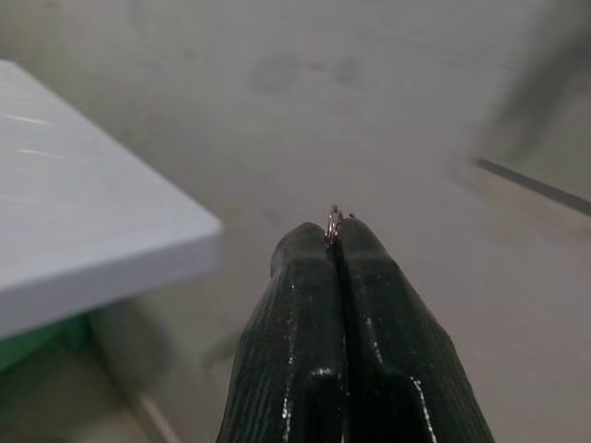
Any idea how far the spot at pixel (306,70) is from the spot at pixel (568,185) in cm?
26.2 cm
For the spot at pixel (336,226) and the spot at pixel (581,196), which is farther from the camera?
The spot at pixel (581,196)
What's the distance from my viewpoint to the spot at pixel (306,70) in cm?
42.1 cm
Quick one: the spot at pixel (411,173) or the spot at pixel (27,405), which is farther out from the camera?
The spot at pixel (27,405)
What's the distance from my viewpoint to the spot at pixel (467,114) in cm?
31.5 cm
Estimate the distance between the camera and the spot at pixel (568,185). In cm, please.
27.7 cm
